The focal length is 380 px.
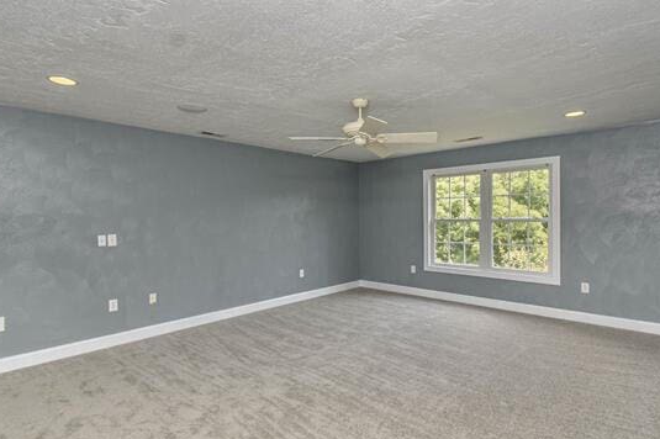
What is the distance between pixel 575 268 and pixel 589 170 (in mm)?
1240

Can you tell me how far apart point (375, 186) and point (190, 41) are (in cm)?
514

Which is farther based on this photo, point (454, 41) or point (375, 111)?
point (375, 111)

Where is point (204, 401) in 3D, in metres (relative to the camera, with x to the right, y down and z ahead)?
(-0.95, 1.37, 2.82)

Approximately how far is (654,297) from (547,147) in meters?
2.15

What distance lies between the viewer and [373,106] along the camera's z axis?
3.52m

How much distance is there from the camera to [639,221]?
179 inches

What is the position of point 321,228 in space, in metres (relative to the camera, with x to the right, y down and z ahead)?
(-0.16, 0.16, 6.56)

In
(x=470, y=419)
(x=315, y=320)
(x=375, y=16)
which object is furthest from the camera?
(x=315, y=320)

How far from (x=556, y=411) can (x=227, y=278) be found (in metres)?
3.90

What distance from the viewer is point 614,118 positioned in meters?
4.28

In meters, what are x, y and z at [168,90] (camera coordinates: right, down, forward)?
(-1.32, -1.05, 3.07)

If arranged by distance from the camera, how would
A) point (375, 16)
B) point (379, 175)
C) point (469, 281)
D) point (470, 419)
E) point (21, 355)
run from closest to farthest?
point (375, 16), point (470, 419), point (21, 355), point (469, 281), point (379, 175)

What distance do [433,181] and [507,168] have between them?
1186mm

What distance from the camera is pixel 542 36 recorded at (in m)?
2.26

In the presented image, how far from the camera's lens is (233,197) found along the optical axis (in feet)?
17.3

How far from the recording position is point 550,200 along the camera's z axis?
5.16 meters

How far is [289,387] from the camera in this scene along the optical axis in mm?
3055

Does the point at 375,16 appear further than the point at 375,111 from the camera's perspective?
No

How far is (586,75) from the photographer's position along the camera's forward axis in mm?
2919

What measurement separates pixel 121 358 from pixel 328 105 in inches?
125

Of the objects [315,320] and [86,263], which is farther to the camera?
[315,320]

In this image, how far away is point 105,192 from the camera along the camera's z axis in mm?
4035
